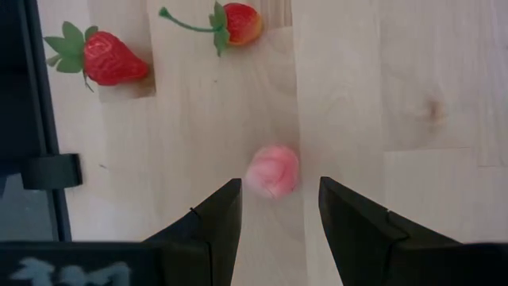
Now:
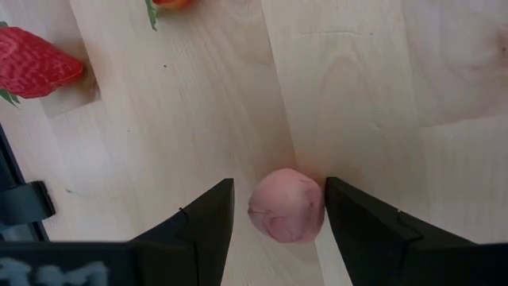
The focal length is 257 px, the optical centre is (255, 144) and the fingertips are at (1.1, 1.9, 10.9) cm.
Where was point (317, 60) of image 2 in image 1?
[325, 97]
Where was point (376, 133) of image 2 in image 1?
[356, 149]
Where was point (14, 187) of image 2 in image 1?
[48, 156]
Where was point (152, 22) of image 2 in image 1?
[219, 51]
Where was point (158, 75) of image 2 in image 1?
[208, 87]
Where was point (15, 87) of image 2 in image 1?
[99, 75]
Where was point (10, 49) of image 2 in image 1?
[106, 48]
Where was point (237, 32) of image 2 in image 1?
[275, 69]
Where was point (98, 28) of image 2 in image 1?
[168, 46]
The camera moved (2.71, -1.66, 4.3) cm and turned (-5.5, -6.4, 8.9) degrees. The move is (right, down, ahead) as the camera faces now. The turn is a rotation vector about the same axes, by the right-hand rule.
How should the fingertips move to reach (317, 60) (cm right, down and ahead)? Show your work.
Same point in image 1: (325, 97)
Lens distortion: small
Without the rotation = (325, 97) rotated by (5.5, 6.4, -8.9) degrees = (348, 55)
Parallax in x = 348 - 317 = 31 px
Pixels from centre = 348 - 255 = 93 px
Depth = (focal length × move right - pixels from centre × move ahead) / parallax = (257 × 2.71 - 93 × 4.3) / 31 = (696.47 - 399.9) / 31 = 296.57 / 31 = 9.6 cm
Right of the camera = (x - centre x) × depth / focal length = (317 - 255) × 9.6 / 257 = 2.3 cm
Down from the camera = (y - centre y) × depth / focal length = (60 - 144) × 9.6 / 257 = -3.1 cm
From the fingertips = (right, down, depth) - fingertips = (2.3, -3.1, 9.6) - (1.1, 1.9, 10.9) = (1.2, -5.0, -1.3) cm
Between the fingers? no
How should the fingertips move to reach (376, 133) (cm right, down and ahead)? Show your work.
Same point in image 1: (356, 149)
Lens distortion: small
Without the rotation = (356, 149) rotated by (5.5, 6.4, -8.9) degrees = (389, 105)
Parallax in y = 105 - 133 = -28 px
Pixels from centre = 105 - 144 = -39 px
Depth = (focal length × move down - pixels from centre × move ahead) / parallax = (257 × (-1.66) - (-39) × 4.3) / (-28) = (-426.62 - (-167.7)) / (-28) = -258.92 / (-28) = 9.2 cm
Right of the camera = (x - centre x) × depth / focal length = (376 - 255) × 9.2 / 257 = 4.3 cm
Down from the camera = (y - centre y) × depth / focal length = (133 - 144) × 9.2 / 257 = -0.4 cm
From the fingertips = (right, down, depth) - fingertips = (4.3, -0.4, 9.2) - (1.1, 1.9, 10.9) = (3.2, -2.3, -1.7) cm
Between the fingers? no
